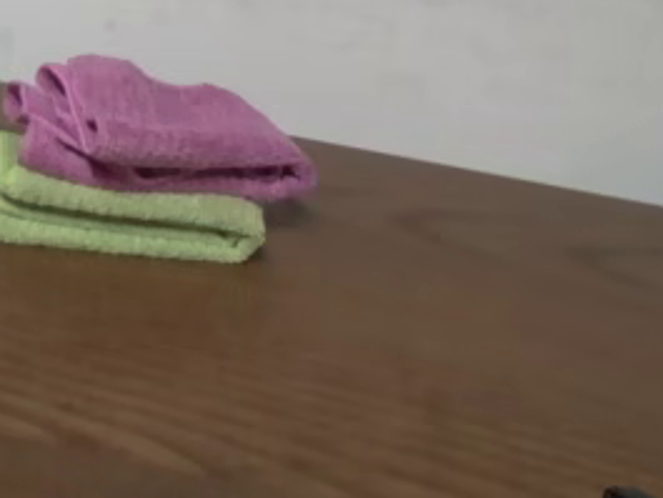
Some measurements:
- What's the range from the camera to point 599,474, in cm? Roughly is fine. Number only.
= 37
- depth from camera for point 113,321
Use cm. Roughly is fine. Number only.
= 39
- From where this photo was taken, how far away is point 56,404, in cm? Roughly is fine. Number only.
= 33
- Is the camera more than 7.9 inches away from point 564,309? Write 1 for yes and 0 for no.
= 1
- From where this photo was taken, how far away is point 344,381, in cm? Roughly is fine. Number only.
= 39
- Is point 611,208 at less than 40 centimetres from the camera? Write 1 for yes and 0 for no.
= 0
